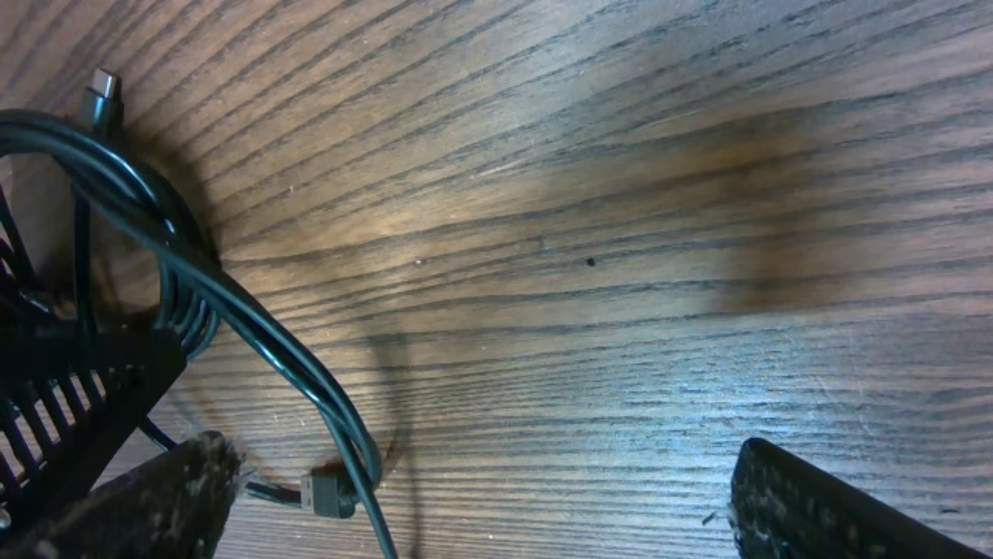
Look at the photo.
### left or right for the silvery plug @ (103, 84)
left

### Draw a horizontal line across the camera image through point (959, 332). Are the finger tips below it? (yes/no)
yes

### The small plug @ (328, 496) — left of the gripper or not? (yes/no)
yes

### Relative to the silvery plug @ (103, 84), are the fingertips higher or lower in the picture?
lower

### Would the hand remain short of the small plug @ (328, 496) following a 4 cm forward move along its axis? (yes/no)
yes

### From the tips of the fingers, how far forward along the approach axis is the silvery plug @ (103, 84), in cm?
10.3

